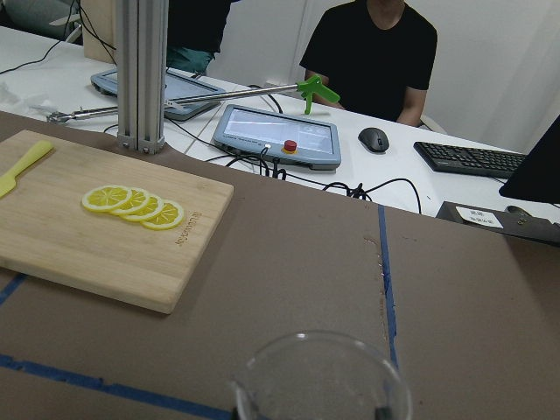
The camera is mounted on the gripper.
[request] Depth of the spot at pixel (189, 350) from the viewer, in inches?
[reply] About 15.2 inches
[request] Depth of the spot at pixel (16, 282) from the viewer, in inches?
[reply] About 16.0 inches
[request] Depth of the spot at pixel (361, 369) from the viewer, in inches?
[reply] About 15.9 inches
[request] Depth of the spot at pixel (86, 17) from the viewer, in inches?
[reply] About 45.8 inches
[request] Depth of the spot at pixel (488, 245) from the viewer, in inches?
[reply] About 25.0 inches
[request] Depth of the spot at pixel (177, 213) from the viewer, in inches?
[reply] About 20.1 inches
